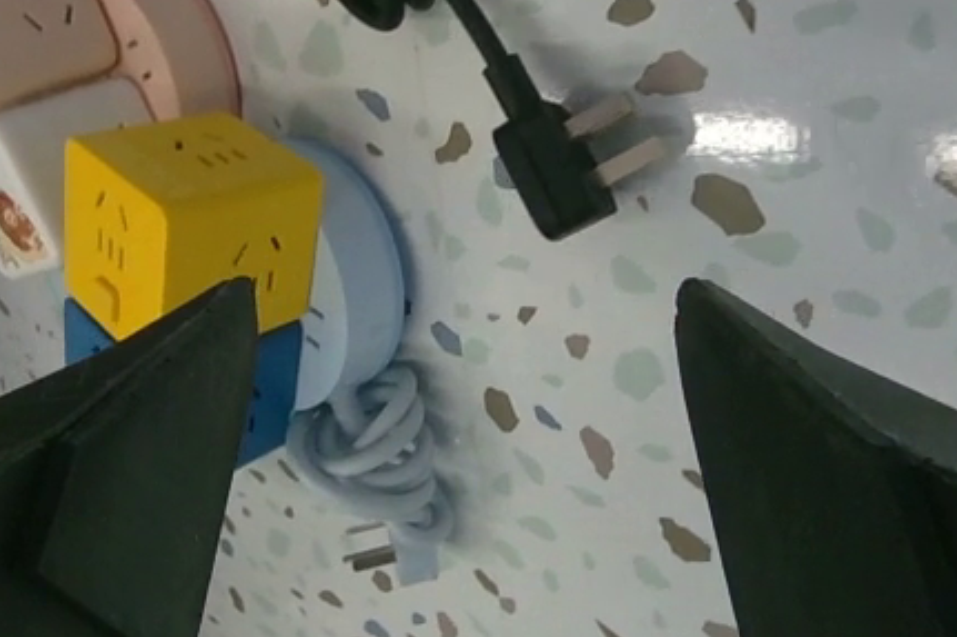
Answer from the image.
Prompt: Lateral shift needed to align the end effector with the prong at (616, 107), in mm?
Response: It's 39 millimeters right.

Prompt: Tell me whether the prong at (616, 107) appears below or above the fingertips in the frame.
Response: In the frame, the prong at (616, 107) is above the fingertips.

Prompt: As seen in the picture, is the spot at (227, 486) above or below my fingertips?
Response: In the picture, the spot at (227, 486) is below the fingertips.

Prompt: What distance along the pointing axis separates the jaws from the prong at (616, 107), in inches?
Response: About 3 inches along the axis.

